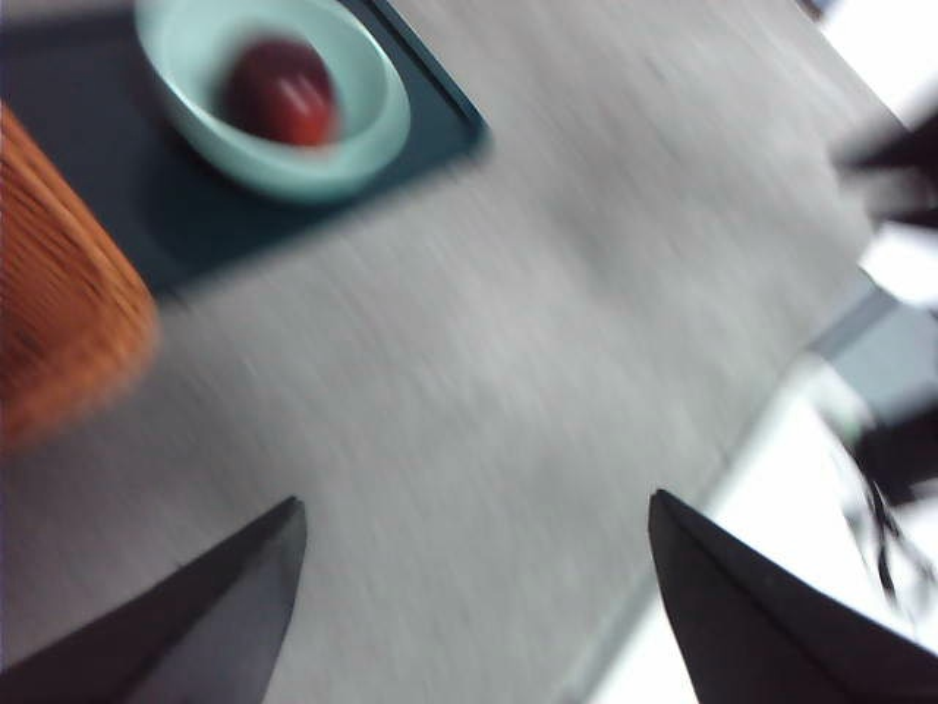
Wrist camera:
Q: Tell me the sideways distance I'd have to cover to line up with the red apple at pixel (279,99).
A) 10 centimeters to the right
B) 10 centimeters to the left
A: B) 10 centimeters to the left
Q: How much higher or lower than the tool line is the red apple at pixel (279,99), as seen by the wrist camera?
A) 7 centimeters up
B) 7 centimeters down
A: A) 7 centimeters up
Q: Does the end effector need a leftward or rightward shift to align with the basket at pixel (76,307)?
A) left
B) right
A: A) left
